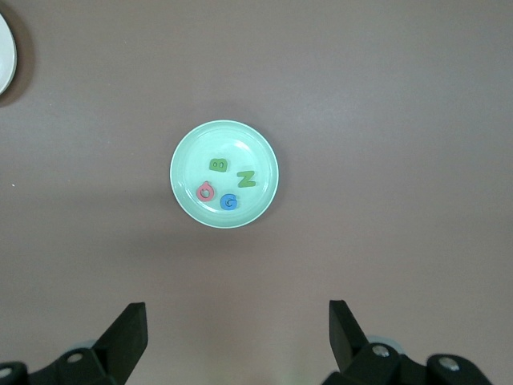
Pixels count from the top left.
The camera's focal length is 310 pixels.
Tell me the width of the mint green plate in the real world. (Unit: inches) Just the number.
7.8

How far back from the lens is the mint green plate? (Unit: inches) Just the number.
23.2

